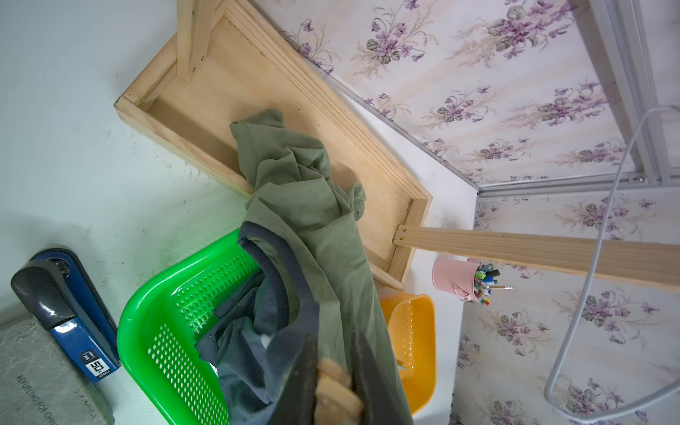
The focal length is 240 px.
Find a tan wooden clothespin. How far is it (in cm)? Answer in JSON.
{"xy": [336, 386], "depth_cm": 6.8}
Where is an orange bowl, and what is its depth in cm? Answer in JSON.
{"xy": [416, 338], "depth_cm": 61.1}
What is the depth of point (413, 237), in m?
0.55
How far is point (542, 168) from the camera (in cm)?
69.2
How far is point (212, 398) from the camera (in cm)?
34.5
